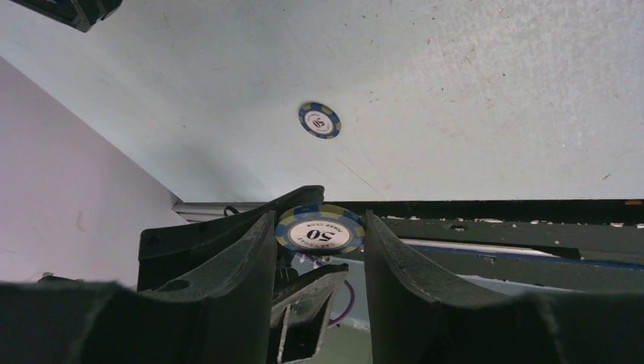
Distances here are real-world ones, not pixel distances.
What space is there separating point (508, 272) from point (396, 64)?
273 mm

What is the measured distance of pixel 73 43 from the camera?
0.35m

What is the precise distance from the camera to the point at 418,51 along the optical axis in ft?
0.67

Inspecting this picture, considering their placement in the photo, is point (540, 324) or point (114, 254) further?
point (114, 254)

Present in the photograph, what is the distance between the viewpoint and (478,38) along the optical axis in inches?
7.21

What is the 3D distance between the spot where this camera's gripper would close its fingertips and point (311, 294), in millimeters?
44

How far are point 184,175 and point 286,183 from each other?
210mm

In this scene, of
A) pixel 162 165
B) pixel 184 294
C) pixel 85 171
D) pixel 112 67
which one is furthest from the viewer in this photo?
pixel 85 171

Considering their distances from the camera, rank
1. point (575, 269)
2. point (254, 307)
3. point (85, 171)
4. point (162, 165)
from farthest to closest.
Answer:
point (85, 171) > point (162, 165) > point (575, 269) > point (254, 307)

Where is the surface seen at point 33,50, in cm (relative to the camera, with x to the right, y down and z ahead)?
(-35.3, -16.0, 39.4)

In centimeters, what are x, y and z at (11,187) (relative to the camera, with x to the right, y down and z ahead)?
(-48.5, 0.9, 50.2)

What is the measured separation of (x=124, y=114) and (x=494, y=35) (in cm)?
44.2

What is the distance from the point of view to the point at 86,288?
0.03m

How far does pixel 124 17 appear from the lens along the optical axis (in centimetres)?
28.3

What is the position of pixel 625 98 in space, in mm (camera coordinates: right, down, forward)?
(165, -46, 178)

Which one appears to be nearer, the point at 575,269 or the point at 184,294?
the point at 184,294

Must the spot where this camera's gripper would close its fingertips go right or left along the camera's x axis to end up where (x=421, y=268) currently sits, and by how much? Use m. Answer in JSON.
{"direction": "right", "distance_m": 0.027}

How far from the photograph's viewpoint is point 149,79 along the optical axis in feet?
1.13

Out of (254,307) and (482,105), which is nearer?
(254,307)

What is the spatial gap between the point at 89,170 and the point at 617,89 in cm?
70.9

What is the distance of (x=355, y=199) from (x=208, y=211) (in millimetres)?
353

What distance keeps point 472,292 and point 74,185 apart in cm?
68.3

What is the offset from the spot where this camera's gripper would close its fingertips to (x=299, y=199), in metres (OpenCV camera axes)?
(-0.012, -0.008, 0.030)

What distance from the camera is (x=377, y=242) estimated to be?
0.11 metres

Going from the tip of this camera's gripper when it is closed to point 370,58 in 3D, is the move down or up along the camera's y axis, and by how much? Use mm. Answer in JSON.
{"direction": "up", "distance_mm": 101}

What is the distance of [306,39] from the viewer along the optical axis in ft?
0.75

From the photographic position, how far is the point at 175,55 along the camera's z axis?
0.978 ft
